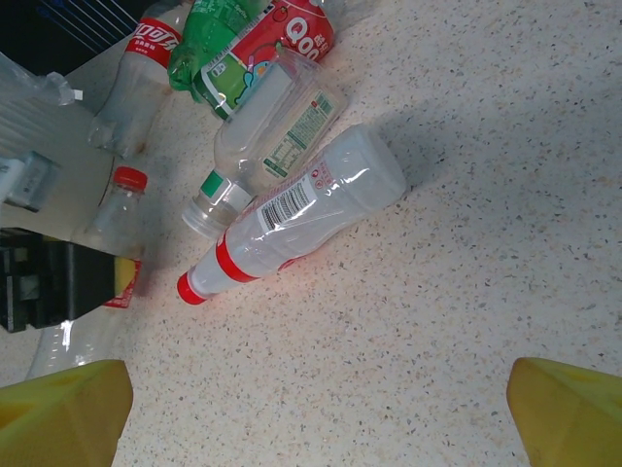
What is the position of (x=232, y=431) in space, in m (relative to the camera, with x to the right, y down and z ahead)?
(-0.060, 0.146, 0.286)

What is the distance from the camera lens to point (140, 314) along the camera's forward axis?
1.243 feet

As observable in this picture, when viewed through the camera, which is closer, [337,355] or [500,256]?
[500,256]

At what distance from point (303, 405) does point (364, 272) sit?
101 millimetres

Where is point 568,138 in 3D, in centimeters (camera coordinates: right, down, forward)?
(15.4, -6.0, 22.7)

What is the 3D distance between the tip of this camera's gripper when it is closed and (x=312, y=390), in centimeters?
18.4

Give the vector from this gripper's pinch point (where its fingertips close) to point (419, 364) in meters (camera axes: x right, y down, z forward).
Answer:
(0.064, 0.043, 0.140)

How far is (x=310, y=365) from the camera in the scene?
0.884 ft

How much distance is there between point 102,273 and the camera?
303 millimetres

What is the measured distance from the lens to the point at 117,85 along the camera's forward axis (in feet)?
1.435

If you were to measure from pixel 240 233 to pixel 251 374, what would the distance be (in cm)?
11.1

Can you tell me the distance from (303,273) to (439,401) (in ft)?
0.423

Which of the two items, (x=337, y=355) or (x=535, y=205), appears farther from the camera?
(x=337, y=355)

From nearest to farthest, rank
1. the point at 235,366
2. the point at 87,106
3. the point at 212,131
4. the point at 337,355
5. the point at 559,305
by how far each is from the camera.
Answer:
the point at 559,305, the point at 337,355, the point at 235,366, the point at 212,131, the point at 87,106

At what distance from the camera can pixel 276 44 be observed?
0.313 m

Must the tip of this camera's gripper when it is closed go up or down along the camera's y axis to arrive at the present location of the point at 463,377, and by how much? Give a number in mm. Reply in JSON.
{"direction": "down", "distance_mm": 47}

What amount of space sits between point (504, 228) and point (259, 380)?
20.3 centimetres

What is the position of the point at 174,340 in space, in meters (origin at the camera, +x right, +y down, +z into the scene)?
(-0.125, 0.093, 0.344)

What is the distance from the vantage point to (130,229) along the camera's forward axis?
0.428 metres

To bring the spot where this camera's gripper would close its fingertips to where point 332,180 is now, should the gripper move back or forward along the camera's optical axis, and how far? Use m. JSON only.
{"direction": "forward", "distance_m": 0.138}

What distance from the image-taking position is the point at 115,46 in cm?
60.0

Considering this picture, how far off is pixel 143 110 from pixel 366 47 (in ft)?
0.900

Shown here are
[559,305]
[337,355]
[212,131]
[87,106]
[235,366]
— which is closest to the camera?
[559,305]

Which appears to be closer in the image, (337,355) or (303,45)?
(337,355)

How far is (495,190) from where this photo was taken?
0.789 ft

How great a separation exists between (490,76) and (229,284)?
0.243 meters

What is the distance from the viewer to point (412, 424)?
22.5 centimetres
